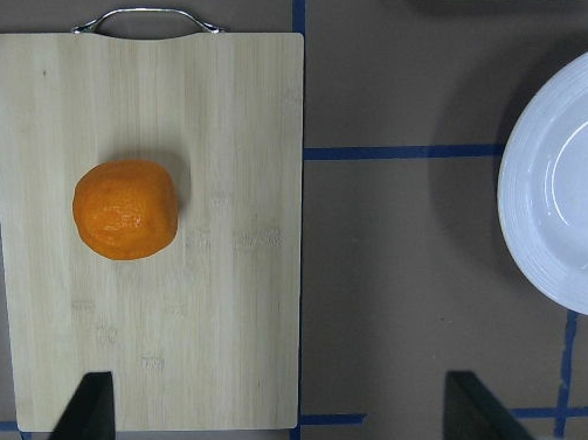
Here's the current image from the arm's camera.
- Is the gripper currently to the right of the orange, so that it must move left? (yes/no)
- Yes
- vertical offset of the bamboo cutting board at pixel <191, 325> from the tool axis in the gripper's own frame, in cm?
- Down 8.4 centimeters
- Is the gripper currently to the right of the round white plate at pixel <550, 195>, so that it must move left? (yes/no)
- No
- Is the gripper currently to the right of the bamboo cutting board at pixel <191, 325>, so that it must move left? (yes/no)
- Yes
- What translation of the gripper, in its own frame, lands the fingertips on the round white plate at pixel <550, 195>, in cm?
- Right 24.3 centimeters; up 2.6 centimeters; forward 27.7 centimeters
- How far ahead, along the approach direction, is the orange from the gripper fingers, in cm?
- 20.7 centimeters
